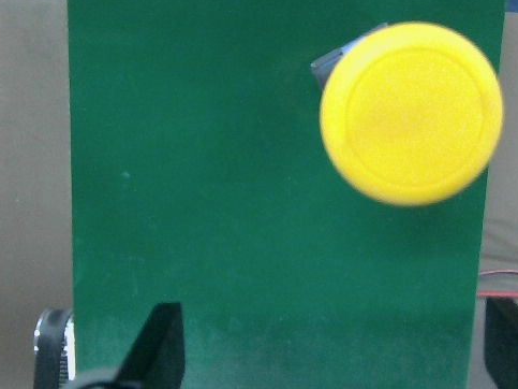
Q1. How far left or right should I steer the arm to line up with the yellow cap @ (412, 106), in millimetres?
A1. 20mm right

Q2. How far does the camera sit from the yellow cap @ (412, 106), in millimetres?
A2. 133mm

